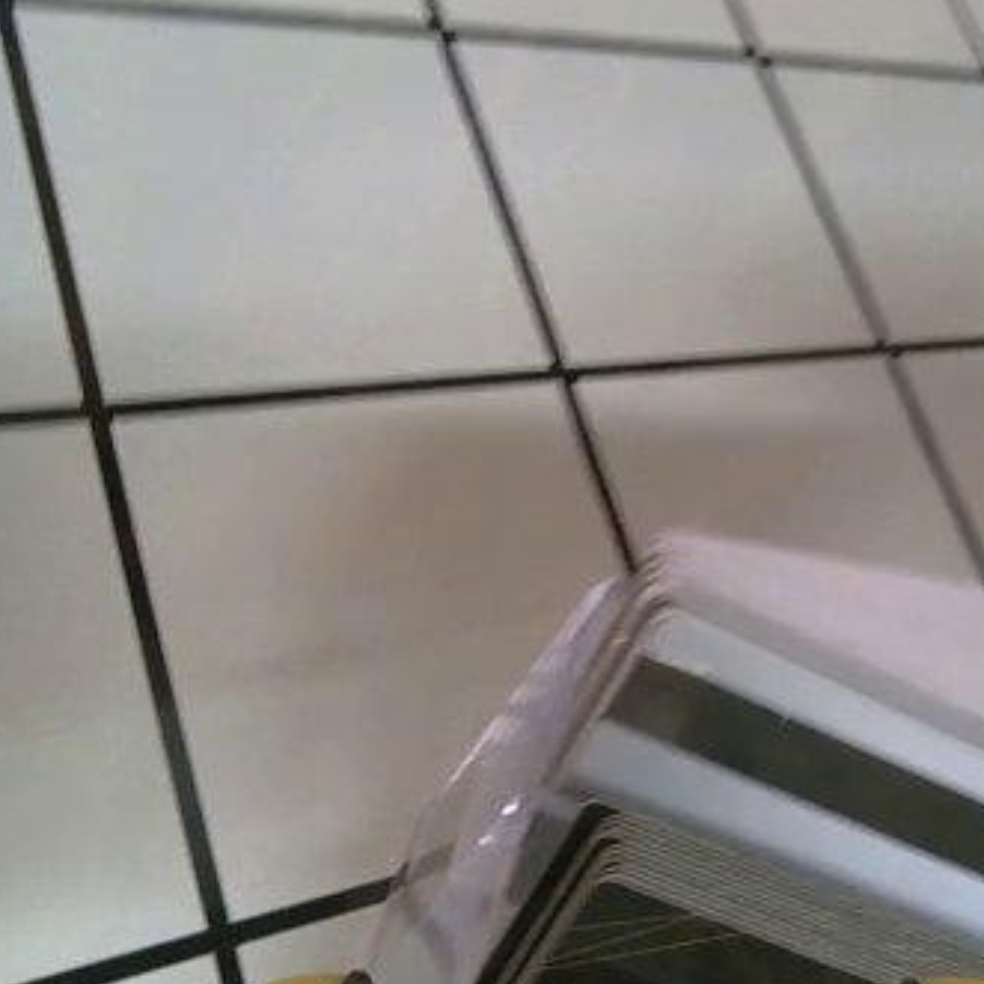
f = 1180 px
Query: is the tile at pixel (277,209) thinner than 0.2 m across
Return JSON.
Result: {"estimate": true}
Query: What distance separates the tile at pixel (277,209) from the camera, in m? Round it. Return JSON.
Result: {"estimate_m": 0.25}
